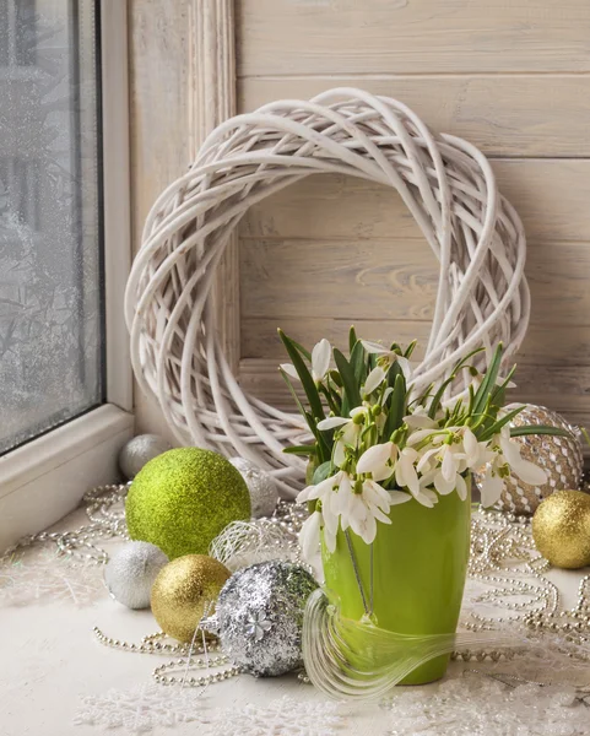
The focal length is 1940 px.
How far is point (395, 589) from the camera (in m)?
0.98
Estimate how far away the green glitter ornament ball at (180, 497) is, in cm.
114.1
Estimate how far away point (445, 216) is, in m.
1.28
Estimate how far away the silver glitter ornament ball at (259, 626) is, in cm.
99.7
